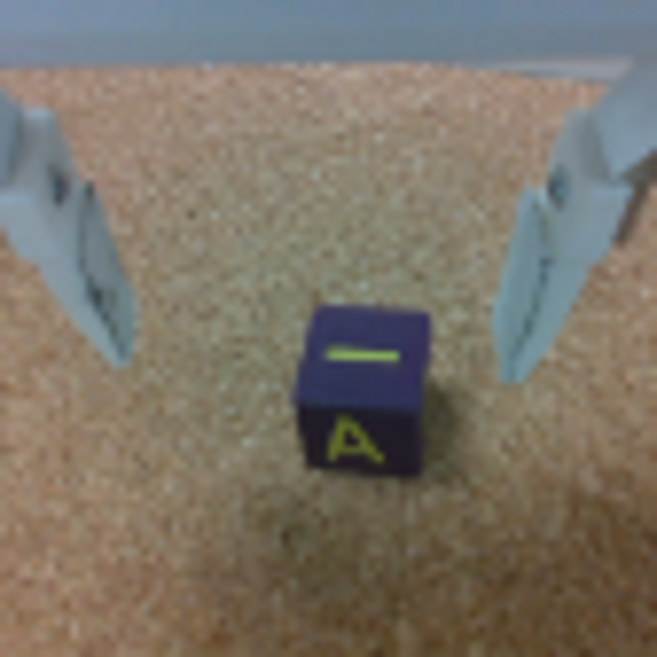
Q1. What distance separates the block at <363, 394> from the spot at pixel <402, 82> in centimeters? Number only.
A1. 18.4

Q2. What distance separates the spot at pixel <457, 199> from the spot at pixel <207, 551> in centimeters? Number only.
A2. 15.7

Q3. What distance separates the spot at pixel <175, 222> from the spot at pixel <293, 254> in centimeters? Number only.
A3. 4.8

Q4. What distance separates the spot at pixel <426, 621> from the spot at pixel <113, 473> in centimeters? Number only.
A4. 10.0

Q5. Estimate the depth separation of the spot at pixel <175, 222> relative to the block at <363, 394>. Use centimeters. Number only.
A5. 9.4

